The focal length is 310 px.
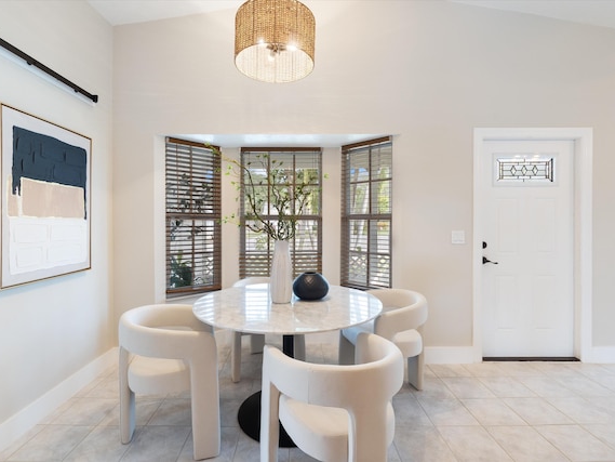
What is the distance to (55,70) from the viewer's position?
209 centimetres

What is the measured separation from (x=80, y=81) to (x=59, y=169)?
30.7 inches

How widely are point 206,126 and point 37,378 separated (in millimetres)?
2259

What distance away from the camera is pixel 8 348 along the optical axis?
173 centimetres

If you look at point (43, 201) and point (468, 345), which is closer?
point (43, 201)

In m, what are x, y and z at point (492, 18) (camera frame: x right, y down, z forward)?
(1.66, -1.91, 2.84)

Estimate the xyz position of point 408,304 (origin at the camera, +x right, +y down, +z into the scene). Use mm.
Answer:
(763, 562, 2377)

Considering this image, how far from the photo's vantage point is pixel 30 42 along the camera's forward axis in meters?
1.88

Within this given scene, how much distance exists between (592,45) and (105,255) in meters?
4.76

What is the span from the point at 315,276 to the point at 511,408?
1645mm

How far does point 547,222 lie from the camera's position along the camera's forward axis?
298cm

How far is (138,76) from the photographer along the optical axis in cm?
273

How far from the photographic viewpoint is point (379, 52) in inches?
111

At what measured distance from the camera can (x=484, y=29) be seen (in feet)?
9.33

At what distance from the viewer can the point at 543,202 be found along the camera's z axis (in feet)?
9.75

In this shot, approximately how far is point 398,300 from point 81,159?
268cm

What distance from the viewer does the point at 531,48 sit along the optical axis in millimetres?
2854

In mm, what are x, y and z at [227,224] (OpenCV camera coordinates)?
(-871, -69, 3291)

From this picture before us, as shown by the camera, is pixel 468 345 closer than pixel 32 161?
No

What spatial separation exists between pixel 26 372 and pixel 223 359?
4.63 ft

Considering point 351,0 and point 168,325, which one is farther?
point 351,0
